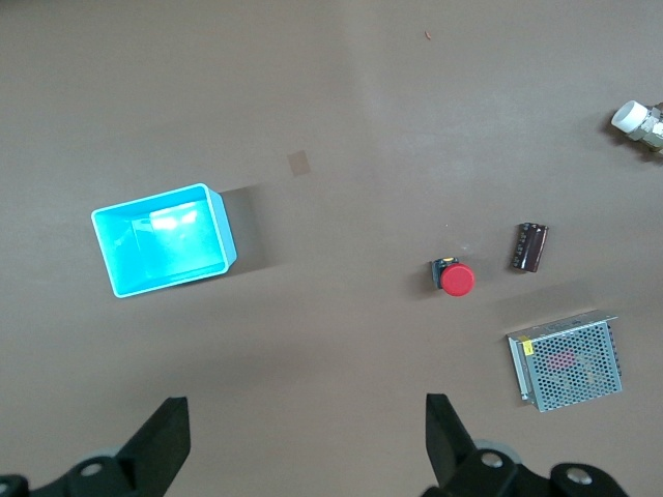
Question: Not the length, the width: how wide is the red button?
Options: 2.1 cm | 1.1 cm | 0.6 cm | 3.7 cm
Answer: 3.7 cm

